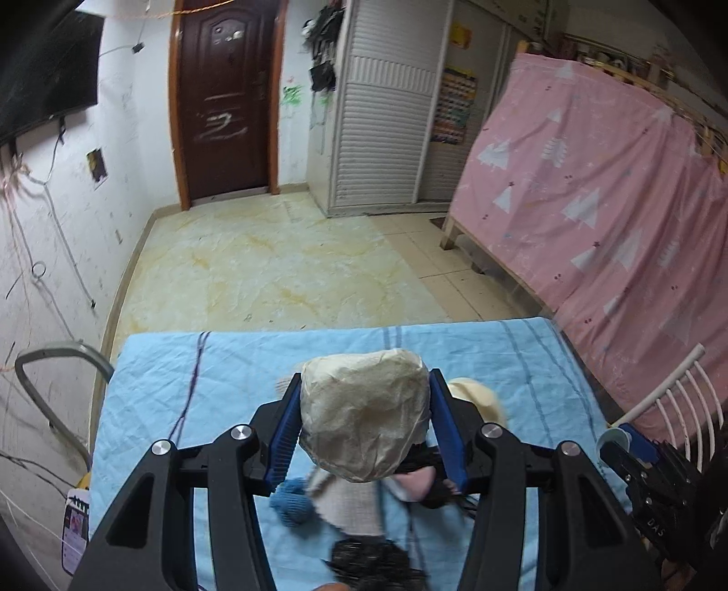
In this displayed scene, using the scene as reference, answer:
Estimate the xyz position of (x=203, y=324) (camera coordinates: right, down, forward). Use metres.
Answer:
(-0.784, 0.070, 1.189)

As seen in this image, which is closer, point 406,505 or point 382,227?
point 406,505

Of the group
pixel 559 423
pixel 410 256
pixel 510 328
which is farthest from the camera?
pixel 410 256

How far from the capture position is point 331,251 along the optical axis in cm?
170.4

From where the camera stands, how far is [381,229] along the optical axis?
197.9 centimetres

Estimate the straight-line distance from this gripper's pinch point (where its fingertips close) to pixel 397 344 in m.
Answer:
0.17

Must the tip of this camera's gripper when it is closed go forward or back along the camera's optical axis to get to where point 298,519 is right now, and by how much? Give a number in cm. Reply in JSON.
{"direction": "forward", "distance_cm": 1.9}

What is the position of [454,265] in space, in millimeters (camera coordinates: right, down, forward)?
(591, -298, 1784)

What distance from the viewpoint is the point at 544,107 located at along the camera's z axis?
3.165 ft

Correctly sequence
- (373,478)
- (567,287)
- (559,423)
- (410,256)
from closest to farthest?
1. (373,478)
2. (559,423)
3. (567,287)
4. (410,256)

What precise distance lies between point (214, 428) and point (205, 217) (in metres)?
2.20

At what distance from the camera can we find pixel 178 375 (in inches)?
9.04

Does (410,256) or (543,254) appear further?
(410,256)

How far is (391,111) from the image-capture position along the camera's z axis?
1556 millimetres

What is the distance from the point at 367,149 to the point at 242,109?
3.703 ft

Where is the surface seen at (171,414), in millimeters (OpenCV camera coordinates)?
(-180, 97, 201)

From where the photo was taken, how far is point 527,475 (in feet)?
0.19

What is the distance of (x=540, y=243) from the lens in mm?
1206

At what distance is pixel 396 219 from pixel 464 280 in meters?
0.79

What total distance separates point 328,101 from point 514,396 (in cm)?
194.1

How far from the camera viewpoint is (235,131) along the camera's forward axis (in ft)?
5.79

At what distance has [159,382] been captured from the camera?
219mm

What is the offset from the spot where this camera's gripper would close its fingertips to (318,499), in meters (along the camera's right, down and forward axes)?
(-0.033, 0.101, 0.035)

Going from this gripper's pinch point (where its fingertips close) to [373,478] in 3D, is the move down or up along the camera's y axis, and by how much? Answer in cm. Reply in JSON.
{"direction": "down", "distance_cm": 3.4}

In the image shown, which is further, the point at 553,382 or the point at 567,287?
the point at 567,287

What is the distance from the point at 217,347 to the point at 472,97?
2488 mm

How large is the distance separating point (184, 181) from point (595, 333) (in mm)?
2937
